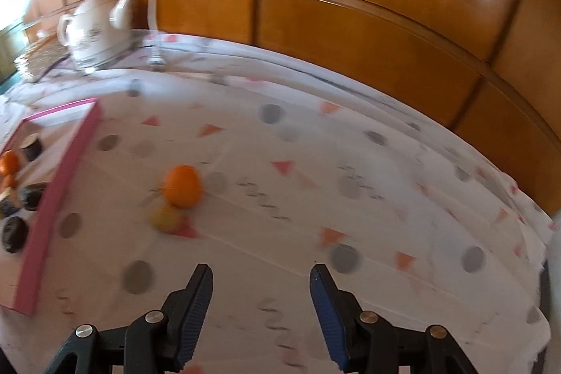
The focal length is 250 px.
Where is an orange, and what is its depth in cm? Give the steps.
Location: (182, 189)
Edges: (182, 165), (182, 208)
Apparent size = 208 - 165 = 43 px
Actual size ≈ 3.9 cm
Depth = focal length · actual size / apparent size = 250 · 3.9 / 43 = 22.7 cm
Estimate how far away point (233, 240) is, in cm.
22.2
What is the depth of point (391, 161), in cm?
27.2
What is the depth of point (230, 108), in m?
0.317
